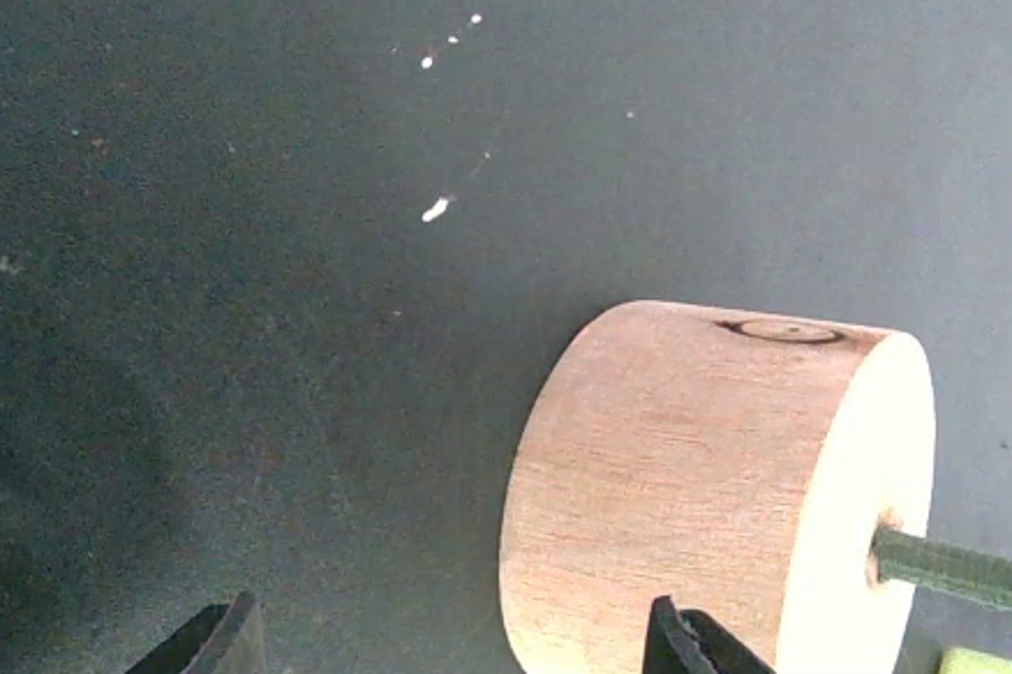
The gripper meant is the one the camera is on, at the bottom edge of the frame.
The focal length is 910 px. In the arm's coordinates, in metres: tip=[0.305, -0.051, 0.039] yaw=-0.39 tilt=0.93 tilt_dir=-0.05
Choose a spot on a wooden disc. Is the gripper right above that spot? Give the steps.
Wooden disc: pixel (712, 458)
Where the gripper would land: (257, 571)
Error right in the image: about 0.058 m
Error up in the image: about 0.008 m
Image right, in the arm's axes = (cos(yaw), sin(yaw)) = (cos(-0.39), sin(-0.39)) = (0.925, -0.380)
Image up, in the arm's axes = (-sin(yaw), cos(yaw)) = (0.380, 0.925)
Move = error right * image right + error up * image up = 0.058 * (0.925, -0.380) + 0.008 * (0.380, 0.925) = (0.057, -0.015) m
Target = tip + move = (0.305, -0.051) + (0.057, -0.015) = (0.362, -0.066) m
Distance to move = sqrt(0.057^2 + (-0.015)^2) = 0.059 m
Lined up (within 0.02 m)? 0.059 >= 0.02, so no
